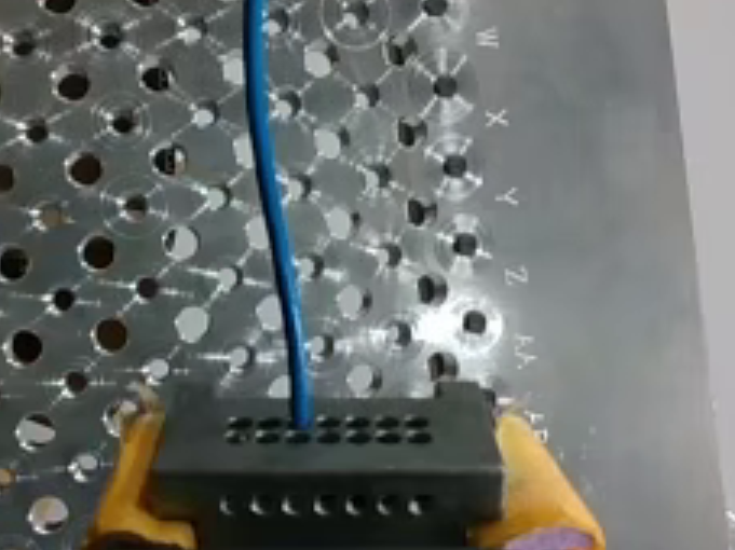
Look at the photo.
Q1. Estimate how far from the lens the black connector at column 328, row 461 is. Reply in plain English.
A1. Along the camera's viewing axis, the black connector at column 328, row 461 is 11.0 cm out.

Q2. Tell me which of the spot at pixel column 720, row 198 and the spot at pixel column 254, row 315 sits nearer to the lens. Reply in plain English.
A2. Looking at the spot at pixel column 720, row 198 and the spot at pixel column 254, row 315, what sits nearer the lens is the spot at pixel column 254, row 315.

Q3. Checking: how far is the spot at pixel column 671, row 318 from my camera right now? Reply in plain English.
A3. Relative to the camera, the spot at pixel column 671, row 318 sits at a depth of 26.1 cm.

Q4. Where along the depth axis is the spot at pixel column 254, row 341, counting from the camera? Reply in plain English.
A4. The spot at pixel column 254, row 341 is at a depth of 23.6 cm.

